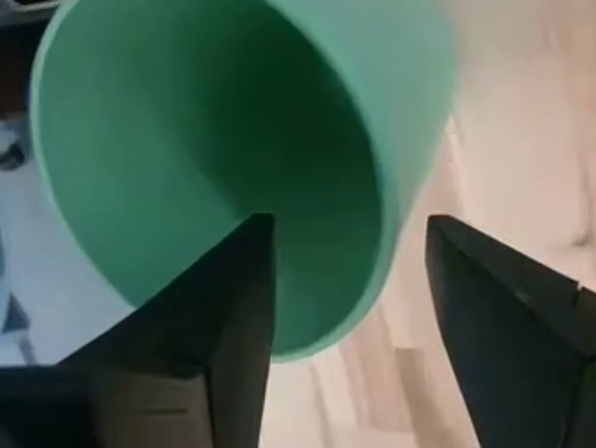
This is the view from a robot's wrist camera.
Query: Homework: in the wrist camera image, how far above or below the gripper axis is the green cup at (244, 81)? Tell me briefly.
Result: Roughly 1.1 cm up.
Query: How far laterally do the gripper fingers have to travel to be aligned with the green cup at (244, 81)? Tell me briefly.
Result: Roughly 3.0 cm left.
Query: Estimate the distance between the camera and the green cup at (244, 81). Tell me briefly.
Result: Depth: 17.1 cm.
